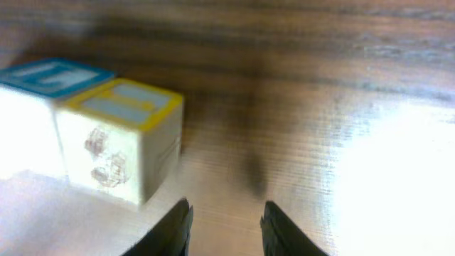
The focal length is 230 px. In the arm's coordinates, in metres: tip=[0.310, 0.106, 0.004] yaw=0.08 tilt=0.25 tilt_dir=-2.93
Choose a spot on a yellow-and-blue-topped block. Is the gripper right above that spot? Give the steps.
Yellow-and-blue-topped block: pixel (38, 82)
Spot straight below the gripper: (232, 189)
Gap right in the image ≈ -0.063 m
Gap up in the image ≈ 0.052 m
Image right, in the arm's axes = (cos(yaw), sin(yaw)) = (cos(0.08), sin(0.08)) = (0.997, 0.080)
Image up, in the arm's axes = (-sin(yaw), cos(yaw)) = (-0.080, 0.997)
Move = gap right · image right + gap up · image up = -0.063 · (0.997, 0.080) + 0.052 · (-0.080, 0.997) = (-0.067, 0.047) m
Goal = tip + move = (0.310, 0.106) + (-0.067, 0.047) = (0.243, 0.153) m
Length of the move = √((-0.067)² + 0.047²) = 0.082 m
Lined up (within 0.02 m)? 0.082 ≥ 0.02, so no
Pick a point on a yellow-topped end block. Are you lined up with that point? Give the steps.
Yellow-topped end block: pixel (119, 120)
Spot straight below the gripper: (232, 189)
Gap right in the image ≈ -0.029 m
Gap up in the image ≈ 0.044 m
Image right, in the arm's axes = (cos(yaw), sin(yaw)) = (cos(0.08), sin(0.08)) = (0.997, 0.080)
Image up, in the arm's axes = (-sin(yaw), cos(yaw)) = (-0.080, 0.997)
Move = gap right · image right + gap up · image up = -0.029 · (0.997, 0.080) + 0.044 · (-0.080, 0.997) = (-0.032, 0.042) m
Goal = tip + move = (0.310, 0.106) + (-0.032, 0.042) = (0.278, 0.148) m
Length of the move = √((-0.032)² + 0.042²) = 0.053 m
Lined up (within 0.02 m)? 0.053 ≥ 0.02, so no
